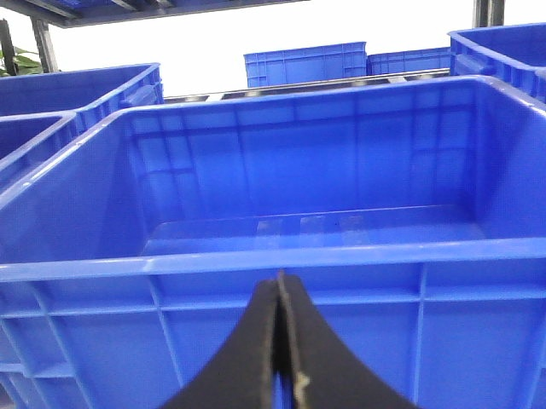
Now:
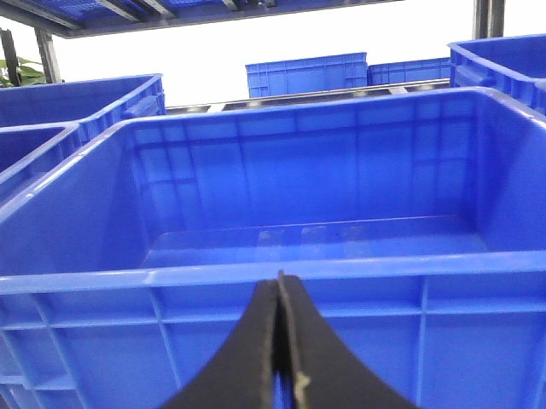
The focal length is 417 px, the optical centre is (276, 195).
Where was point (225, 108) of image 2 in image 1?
[224, 98]
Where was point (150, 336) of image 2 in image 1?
[149, 324]
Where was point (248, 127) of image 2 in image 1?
[247, 116]
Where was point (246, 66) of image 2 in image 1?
[245, 56]
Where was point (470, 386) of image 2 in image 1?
[468, 373]
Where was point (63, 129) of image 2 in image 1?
[60, 118]
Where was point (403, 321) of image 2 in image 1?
[401, 308]
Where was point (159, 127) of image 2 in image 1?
[156, 116]
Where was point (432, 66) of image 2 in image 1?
[431, 56]
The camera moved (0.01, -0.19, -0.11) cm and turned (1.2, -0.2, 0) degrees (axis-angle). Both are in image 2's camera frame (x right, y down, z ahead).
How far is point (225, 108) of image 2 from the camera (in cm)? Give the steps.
In image 1: (224, 98)
Lens distortion: small
Without the rotation = (224, 98) rotated by (-1.2, 0.2, 0) degrees = (226, 107)
Shift in x = 226 − 225 = 1 px, too small to triangulate
Depth ≈ 110.6 cm
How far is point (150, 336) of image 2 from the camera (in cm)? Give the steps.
In image 1: (149, 324)
Lens distortion: small
Without the rotation = (149, 324) rotated by (-1.2, 0.2, 0) degrees = (150, 333)
Shift in y = 333 − 336 = -3 px, too small to triangulate
Depth ≈ 23.2 cm
